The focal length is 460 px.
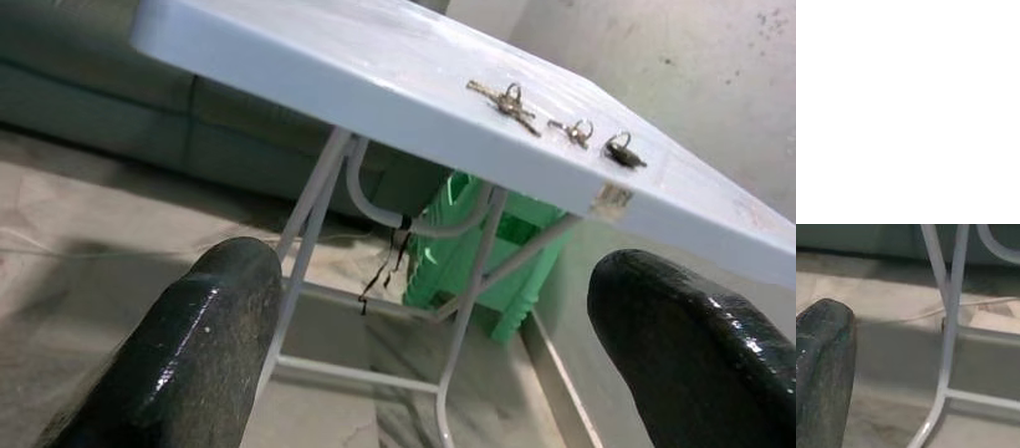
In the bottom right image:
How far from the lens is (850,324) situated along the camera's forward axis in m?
0.096

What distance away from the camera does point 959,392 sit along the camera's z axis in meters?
1.012

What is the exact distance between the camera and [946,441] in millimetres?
1078

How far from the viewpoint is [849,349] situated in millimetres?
94

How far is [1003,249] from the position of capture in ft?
2.927

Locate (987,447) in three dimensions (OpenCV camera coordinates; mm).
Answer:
(179, 247, 1058)

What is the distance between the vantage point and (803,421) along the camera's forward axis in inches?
2.64

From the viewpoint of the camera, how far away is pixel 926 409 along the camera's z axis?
1166 millimetres

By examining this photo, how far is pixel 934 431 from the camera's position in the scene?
43.50 inches

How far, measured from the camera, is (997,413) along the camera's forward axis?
44.64 inches
